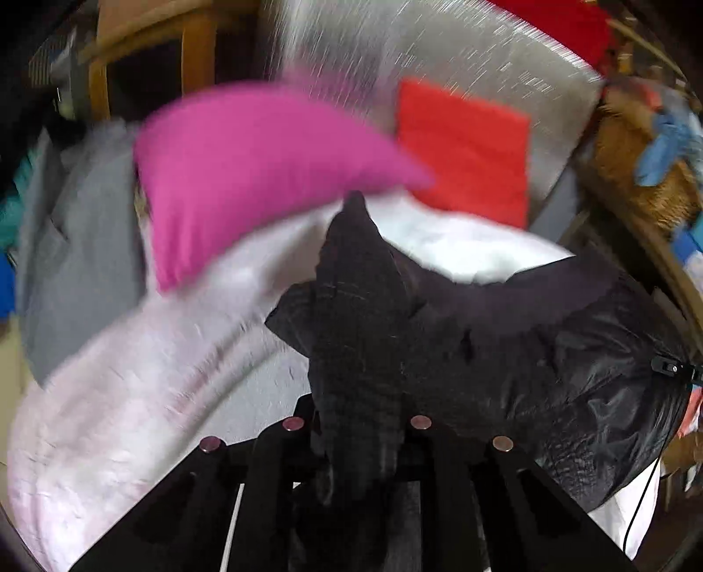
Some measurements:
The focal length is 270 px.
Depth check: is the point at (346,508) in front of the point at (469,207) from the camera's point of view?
Yes.
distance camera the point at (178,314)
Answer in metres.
0.309
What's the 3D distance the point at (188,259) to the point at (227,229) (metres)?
0.045
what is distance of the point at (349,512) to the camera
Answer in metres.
0.055
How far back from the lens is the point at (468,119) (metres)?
0.518
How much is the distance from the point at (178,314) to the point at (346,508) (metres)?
0.345
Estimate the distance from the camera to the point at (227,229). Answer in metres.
0.218
